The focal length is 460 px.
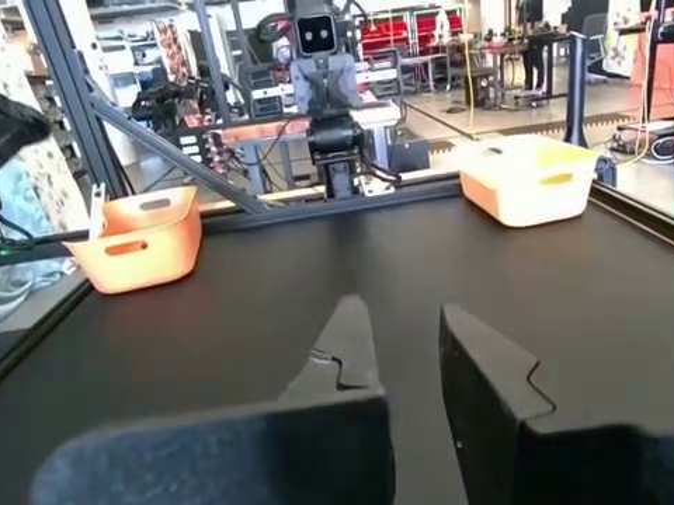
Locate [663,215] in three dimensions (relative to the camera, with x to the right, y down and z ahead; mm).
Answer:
(387, -44, 506)

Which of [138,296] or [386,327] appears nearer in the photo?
[386,327]

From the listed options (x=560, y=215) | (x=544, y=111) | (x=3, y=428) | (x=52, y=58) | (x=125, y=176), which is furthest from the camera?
(x=544, y=111)

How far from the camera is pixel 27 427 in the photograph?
0.38m

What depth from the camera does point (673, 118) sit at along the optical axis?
372.4 centimetres

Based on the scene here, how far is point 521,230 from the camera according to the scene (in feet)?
1.87

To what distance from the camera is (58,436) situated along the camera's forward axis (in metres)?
0.36

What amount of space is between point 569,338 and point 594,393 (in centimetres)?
6.5

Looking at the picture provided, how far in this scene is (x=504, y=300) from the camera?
0.43 m

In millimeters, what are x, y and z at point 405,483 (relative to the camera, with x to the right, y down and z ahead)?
(41, 137, 267)

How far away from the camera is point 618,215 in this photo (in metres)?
0.56

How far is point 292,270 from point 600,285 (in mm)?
346

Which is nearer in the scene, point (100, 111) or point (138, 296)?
point (138, 296)

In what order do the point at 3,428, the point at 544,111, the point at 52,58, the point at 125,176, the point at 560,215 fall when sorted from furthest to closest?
the point at 544,111 > the point at 125,176 > the point at 52,58 > the point at 560,215 > the point at 3,428

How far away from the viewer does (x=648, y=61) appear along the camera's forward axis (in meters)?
3.63

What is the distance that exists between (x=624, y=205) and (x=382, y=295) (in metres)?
0.36

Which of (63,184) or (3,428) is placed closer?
(3,428)

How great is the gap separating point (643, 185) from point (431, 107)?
2110mm

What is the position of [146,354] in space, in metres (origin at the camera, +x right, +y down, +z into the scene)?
(-0.181, 0.097, 0.454)

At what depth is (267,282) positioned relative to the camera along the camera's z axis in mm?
554

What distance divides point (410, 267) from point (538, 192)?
0.638 ft

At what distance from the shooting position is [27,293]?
2469 millimetres

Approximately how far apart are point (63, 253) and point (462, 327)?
825 millimetres
